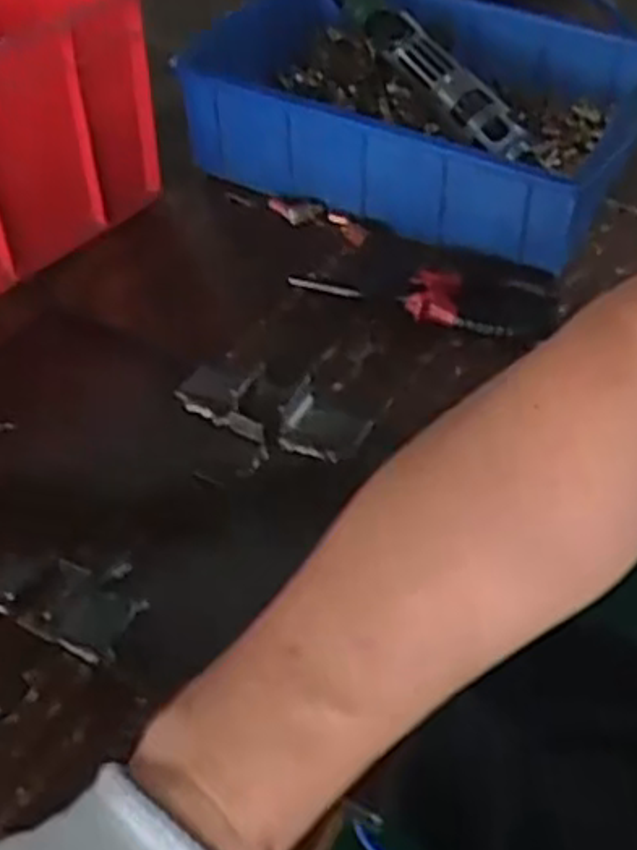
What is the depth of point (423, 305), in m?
0.605
